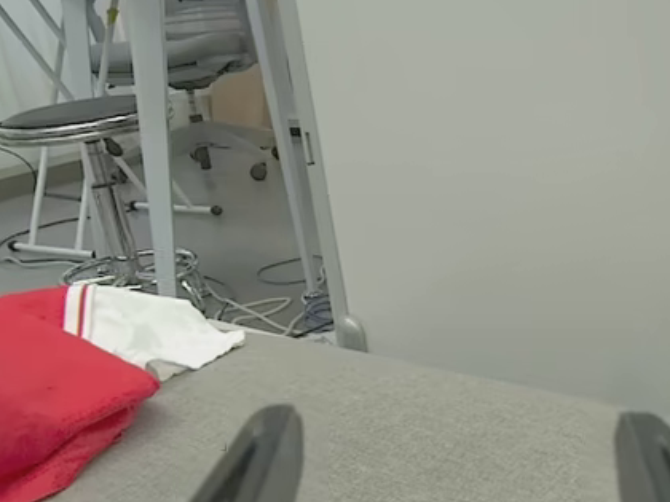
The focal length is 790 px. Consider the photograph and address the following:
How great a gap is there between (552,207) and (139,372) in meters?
0.381

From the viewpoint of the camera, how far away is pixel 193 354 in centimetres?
56.6

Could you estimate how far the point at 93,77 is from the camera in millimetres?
1985

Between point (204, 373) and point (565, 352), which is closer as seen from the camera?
point (204, 373)

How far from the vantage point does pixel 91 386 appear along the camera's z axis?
44.4cm

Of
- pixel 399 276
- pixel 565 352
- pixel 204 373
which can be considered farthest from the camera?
pixel 399 276

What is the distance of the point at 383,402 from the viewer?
0.459m

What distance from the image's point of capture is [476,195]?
0.726m

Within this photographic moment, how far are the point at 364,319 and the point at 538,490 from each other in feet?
1.852

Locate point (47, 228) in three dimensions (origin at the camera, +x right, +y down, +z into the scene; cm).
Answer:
(-88.6, -5.6, 257.9)

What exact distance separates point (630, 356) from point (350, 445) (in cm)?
35.1

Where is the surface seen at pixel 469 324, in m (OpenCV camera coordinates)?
(0.138, 0.076, 0.784)

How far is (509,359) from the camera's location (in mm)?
757

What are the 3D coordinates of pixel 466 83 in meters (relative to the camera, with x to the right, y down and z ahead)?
(0.116, -0.143, 0.696)

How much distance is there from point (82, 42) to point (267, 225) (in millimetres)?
683

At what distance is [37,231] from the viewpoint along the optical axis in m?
2.551

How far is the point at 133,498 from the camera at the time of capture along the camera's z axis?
1.299ft

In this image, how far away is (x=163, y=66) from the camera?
128.5 centimetres

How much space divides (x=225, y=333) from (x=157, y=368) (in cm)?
7.1

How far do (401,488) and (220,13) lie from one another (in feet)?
8.266

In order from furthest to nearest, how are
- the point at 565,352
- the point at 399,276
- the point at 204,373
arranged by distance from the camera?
the point at 399,276, the point at 565,352, the point at 204,373

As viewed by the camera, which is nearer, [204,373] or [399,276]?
[204,373]
